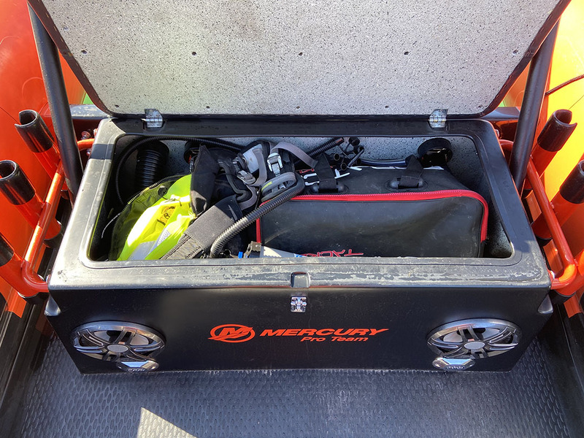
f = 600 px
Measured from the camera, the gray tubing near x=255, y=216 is one hundred twenty-three centimetres away.
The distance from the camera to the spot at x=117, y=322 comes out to one hundred seventeen centimetres.
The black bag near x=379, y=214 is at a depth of one hundred twenty-eight centimetres.
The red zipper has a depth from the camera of one hundred twenty-eight centimetres.
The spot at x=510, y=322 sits one hundred nineteen centimetres from the camera.
